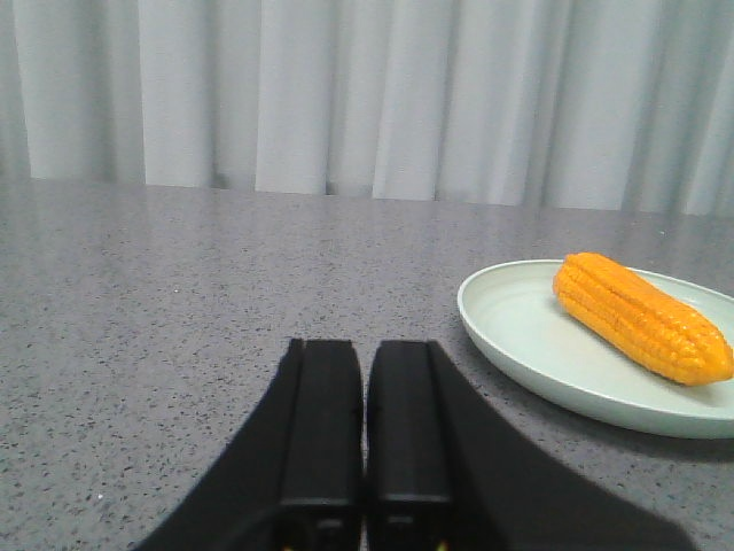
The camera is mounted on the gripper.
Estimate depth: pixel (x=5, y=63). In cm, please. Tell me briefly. Somewhere near 65.7cm.
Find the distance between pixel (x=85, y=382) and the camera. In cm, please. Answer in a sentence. It's 29.2cm away.
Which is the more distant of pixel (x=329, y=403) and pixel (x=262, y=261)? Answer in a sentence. My answer is pixel (x=262, y=261).
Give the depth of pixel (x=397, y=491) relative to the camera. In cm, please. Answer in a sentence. I'd say 7.7cm.
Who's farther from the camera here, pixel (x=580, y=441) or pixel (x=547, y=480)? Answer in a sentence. I'd go with pixel (x=580, y=441).
